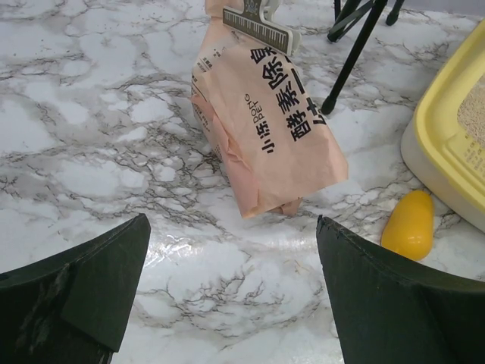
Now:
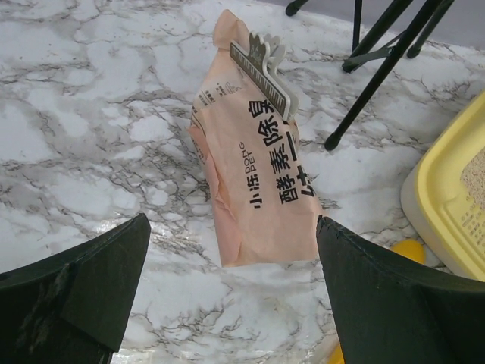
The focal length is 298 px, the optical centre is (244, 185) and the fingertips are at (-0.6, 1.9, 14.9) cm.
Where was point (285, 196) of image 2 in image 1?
[297, 132]
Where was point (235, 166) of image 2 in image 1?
[242, 119]
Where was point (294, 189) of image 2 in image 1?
[306, 122]
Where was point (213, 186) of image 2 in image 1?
[223, 143]
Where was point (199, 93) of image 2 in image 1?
[197, 61]
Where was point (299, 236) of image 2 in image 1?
[317, 167]
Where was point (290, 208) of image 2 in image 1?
[304, 142]
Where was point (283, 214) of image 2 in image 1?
[297, 151]
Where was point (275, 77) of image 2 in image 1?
[273, 22]
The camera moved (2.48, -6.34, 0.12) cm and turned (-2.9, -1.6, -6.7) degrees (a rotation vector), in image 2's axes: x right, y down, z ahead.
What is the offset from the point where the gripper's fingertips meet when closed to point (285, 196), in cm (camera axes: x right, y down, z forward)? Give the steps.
In image 1: (297, 132)
Lens distortion: small
With the camera's turn undone = (297, 132) rotated by (2.9, 1.6, 6.7) degrees = (313, 123)
Parallax in y = 123 - 196 = -73 px
Pixels from centre = 123 - 185 = -62 px
Depth = (focal length × move down - pixels from centre × move ahead) / parallax = (298 × (-6.34) - (-62) × 0.12) / (-73) = (-1889.32 - (-7.44)) / (-73) = -1881.88 / (-73) = 25.8 cm
Right of the camera = (x - centre x) × depth / focal length = (285 - 244) × 25.8 / 298 = 3.5 cm
Down from the camera = (y - centre y) × depth / focal length = (196 - 185) × 25.8 / 298 = 1.0 cm
From the fingertips = (right, down, depth) - fingertips = (3.5, 1.0, 25.8) - (-0.6, 1.9, 14.9) = (4.1, -0.9, 10.9) cm
Between the fingers? no
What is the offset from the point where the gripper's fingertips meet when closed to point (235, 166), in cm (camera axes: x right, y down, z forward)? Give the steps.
In image 1: (242, 119)
Lens distortion: small
With the camera's turn undone = (242, 119) rotated by (2.9, 1.6, 6.7) degrees = (259, 104)
Parallax in y = 104 - 166 = -62 px
Pixels from centre = 104 - 185 = -81 px
Depth = (focal length × move down - pixels from centre × move ahead) / parallax = (298 × (-6.34) - (-81) × 0.12) / (-62) = (-1889.32 - (-9.72)) / (-62) = -1879.6 / (-62) = 30.3 cm
Right of the camera = (x - centre x) × depth / focal length = (235 - 244) × 30.3 / 298 = -0.9 cm
Down from the camera = (y - centre y) × depth / focal length = (166 - 185) × 30.3 / 298 = -1.9 cm
From the fingertips = (right, down, depth) - fingertips = (-0.9, -1.9, 30.3) - (-0.6, 1.9, 14.9) = (-0.3, -3.8, 15.4) cm
Between the fingers? no
